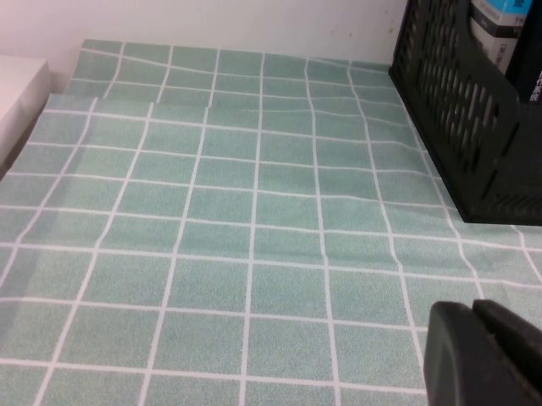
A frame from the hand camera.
1. What depth does the camera see the holder seen at column 461, row 111 at? [inches] Reply in plain English.
18.2 in from the camera.
2. At what distance from the camera does the surface at column 330, row 222 appear? [inches] Reply in plain English.
Roughly 16.6 in from the viewpoint.
3. depth of the surface at column 52, row 259
[inches] Reply in plain English.
I'd estimate 14.1 in.
4. I'd like to know the distance between the holder seen at column 461, row 111 and the surface at column 141, row 62. [inches] Reply in plain English.
Approximately 14.3 in.
5. The surface at column 507, row 332 and the surface at column 141, row 62: which of them is farther from the lens? Reply in plain English.
It's the surface at column 141, row 62.
6. Is the surface at column 101, row 79 less than 40 in from the camera? Write 1 for yes and 0 for no.
1
7. what is distance of the surface at column 79, row 177 to the camera
[inches] Reply in plain English.
Maybe 16.9 in.
8. Estimate, in the real 3D scene, the distance from the surface at column 52, row 259 to the surface at column 507, row 332. [inches] Reply in plain English.
I'd say 12.9 in.
